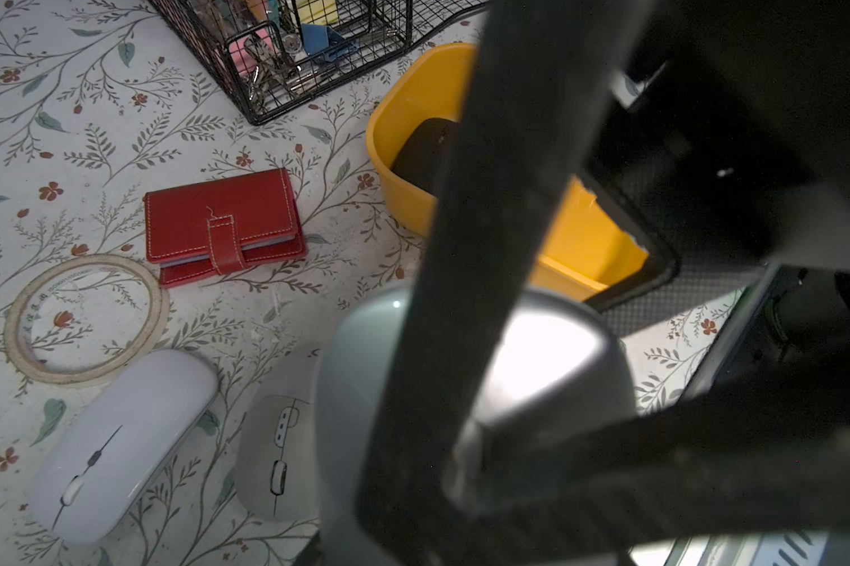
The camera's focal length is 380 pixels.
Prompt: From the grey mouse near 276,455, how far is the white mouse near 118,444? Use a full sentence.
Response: The white mouse near 118,444 lies at a distance from the grey mouse near 276,455 of about 4 inches.

